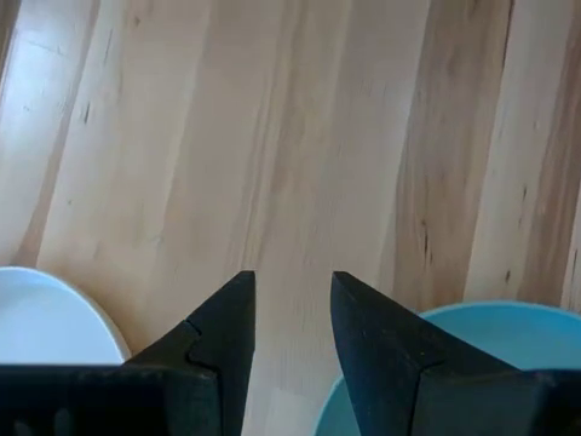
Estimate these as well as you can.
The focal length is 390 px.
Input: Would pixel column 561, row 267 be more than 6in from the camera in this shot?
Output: Yes.
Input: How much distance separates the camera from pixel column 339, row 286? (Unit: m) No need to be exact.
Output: About 0.10m.
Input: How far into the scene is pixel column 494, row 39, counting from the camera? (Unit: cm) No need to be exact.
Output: The depth is 22cm.
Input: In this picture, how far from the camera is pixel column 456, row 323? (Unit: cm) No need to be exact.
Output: 20cm, roughly.
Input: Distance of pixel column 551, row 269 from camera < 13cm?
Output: No.
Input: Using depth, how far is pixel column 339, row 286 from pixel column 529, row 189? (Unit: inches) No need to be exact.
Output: 6in or so.
